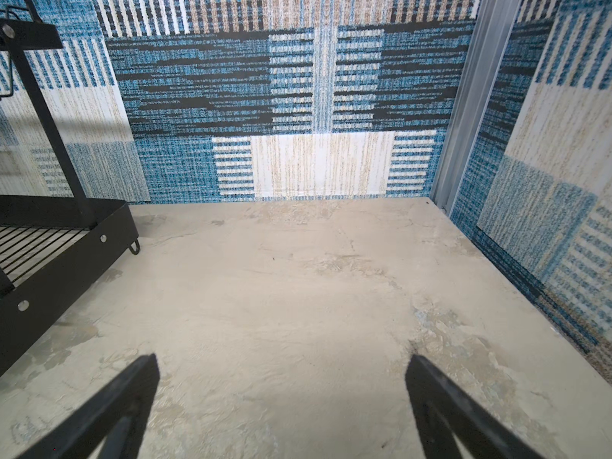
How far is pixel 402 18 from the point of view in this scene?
0.385 metres

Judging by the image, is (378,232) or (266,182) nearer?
(378,232)

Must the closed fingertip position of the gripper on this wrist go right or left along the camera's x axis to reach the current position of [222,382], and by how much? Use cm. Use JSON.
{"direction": "left", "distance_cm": 6.1}

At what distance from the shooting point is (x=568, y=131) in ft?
0.999

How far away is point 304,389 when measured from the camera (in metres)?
0.211

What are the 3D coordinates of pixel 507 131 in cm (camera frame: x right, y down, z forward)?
(27.5, -12.7, 38.4)

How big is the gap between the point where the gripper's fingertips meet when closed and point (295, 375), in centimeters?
14.2

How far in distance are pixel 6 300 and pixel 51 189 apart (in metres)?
0.403

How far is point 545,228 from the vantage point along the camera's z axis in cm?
33.5

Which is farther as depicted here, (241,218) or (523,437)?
(241,218)

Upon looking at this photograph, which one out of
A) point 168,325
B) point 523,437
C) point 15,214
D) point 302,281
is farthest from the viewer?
point 15,214

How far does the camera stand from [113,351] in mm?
226

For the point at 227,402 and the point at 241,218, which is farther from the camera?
the point at 241,218

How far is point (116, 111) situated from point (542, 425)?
0.625 metres

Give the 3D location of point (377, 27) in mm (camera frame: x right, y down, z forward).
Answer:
(103, -279, 388)

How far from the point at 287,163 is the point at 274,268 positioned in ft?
0.726

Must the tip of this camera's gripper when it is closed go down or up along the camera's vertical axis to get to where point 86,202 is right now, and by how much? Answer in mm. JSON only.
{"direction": "up", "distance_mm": 77}

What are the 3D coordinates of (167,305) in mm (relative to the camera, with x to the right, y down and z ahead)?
(-153, 78, 272)

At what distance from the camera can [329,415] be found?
0.647 ft

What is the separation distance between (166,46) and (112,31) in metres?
0.080

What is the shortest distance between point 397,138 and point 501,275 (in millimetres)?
254

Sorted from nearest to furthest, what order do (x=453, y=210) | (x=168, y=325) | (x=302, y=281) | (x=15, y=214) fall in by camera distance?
(x=168, y=325) → (x=302, y=281) → (x=15, y=214) → (x=453, y=210)

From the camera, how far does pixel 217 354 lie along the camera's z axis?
0.231 metres

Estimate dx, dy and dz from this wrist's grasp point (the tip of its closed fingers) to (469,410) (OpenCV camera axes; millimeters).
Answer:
(53, -5, -21)

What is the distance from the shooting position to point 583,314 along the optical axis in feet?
0.979

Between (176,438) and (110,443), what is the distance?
135 mm

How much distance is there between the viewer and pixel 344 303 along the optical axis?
28.5cm
